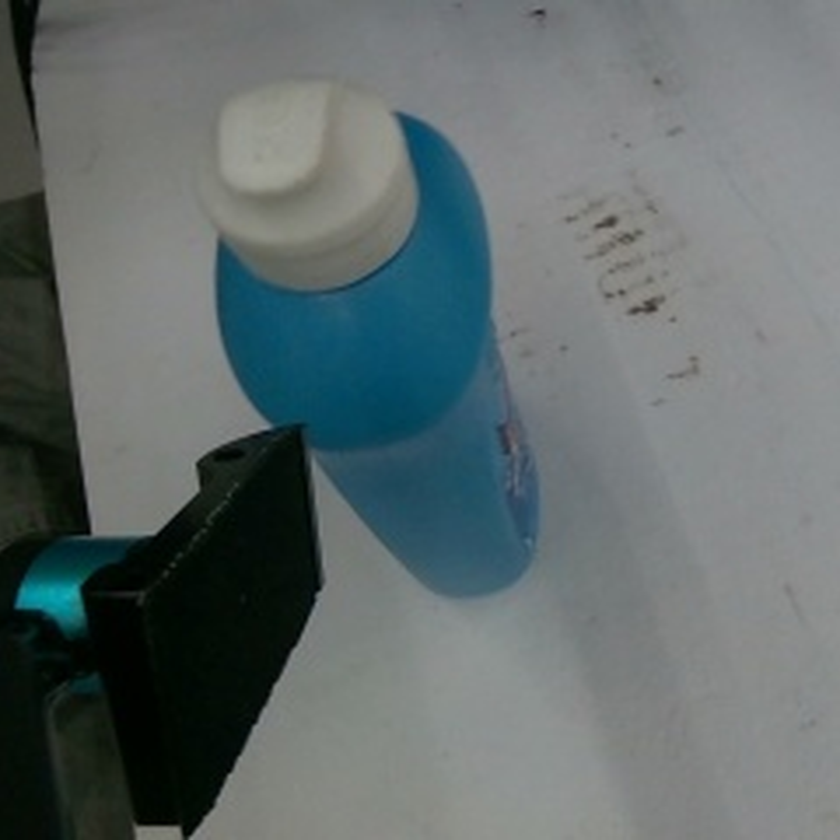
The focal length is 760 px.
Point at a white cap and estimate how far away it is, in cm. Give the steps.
Pixel: (313, 229)
Endpoints: (308, 82), (308, 288)
Span in pixels = 288 - 82 = 206 px
Physical span ≈ 3.2 cm
Depth = focal length × physical span / span in pixels = 760 × 3.2 / 206 = 11.8 cm
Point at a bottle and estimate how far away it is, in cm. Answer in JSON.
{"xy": [334, 183], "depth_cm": 11.7}
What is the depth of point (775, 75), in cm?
36.1
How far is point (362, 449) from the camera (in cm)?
14.8
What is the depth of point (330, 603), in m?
0.277
